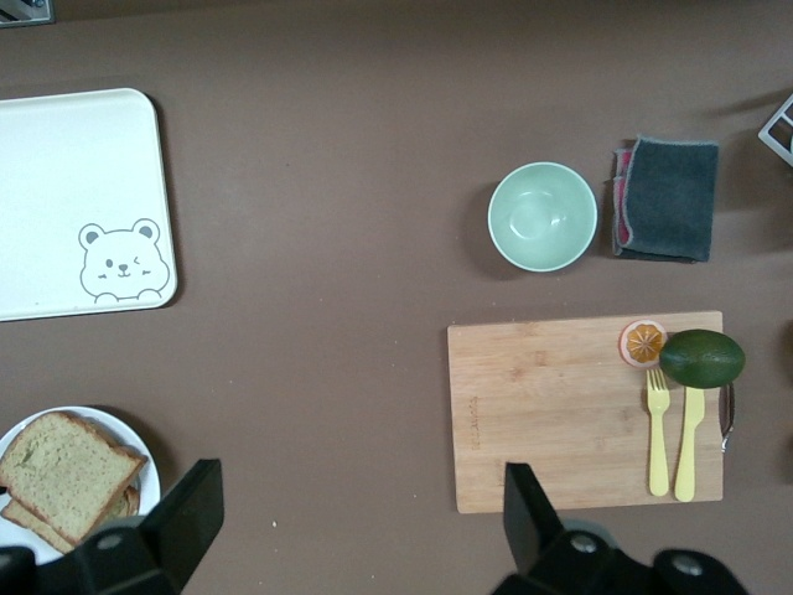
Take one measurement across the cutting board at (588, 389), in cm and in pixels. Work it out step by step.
True size ~ 23.6 cm
Edge pixels: (584, 319), (595, 506)
Size in pixels = sqrt((595 - 584)**2 + (506 - 319)**2) = 187 px
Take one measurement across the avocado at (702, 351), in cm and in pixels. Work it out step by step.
True size ~ 6.3 cm
Edge pixels: (698, 386), (706, 330)
Size in pixels = sqrt((706 - 698)**2 + (386 - 330)**2) = 57 px
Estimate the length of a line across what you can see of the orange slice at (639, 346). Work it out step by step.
True size ~ 5.8 cm
Edge pixels: (632, 365), (650, 320)
Size in pixels = sqrt((650 - 632)**2 + (365 - 320)**2) = 48 px
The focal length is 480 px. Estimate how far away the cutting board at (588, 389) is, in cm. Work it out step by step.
Distance = focal length * true size / size in pixels = 480 * 23.6 / 187 = 60.6 cm
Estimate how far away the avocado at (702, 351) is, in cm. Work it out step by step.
Distance = focal length * true size / size in pixels = 480 * 6.3 / 57 = 53.1 cm
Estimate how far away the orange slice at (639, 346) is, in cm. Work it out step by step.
Distance = focal length * true size / size in pixels = 480 * 5.8 / 48 = 58.0 cm
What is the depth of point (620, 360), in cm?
57.5
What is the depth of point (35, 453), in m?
0.579
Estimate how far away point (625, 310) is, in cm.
58.4
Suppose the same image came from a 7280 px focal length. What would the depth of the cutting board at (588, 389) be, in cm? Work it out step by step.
Distance = focal length * true size / size in pixels = 7280 * 23.6 / 187 = 918.8 cm
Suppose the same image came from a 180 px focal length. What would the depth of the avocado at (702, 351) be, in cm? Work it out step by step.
Distance = focal length * true size / size in pixels = 180 * 6.3 / 57 = 19.9 cm
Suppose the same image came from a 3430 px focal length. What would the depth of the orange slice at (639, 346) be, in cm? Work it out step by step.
Distance = focal length * true size / size in pixels = 3430 * 5.8 / 48 = 414.5 cm
